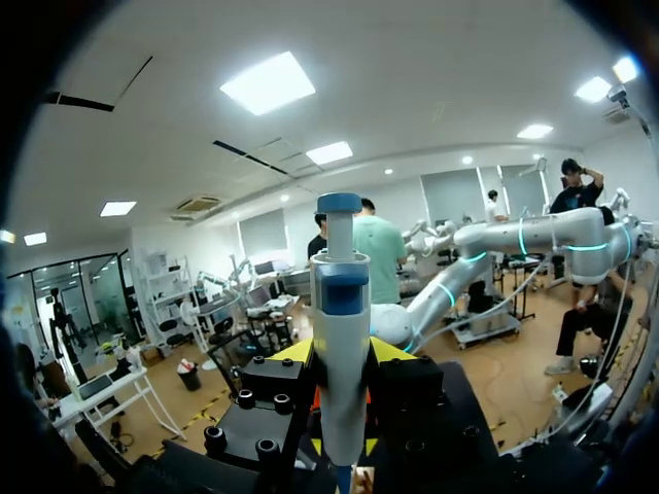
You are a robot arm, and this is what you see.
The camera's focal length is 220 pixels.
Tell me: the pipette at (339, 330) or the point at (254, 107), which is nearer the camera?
the pipette at (339, 330)
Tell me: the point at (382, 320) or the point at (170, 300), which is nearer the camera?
the point at (382, 320)
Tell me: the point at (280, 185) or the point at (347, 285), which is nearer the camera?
the point at (347, 285)
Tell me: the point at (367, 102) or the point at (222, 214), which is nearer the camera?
the point at (367, 102)
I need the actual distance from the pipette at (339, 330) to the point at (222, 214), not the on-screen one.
5.16 m
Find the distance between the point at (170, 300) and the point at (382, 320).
4.86 m
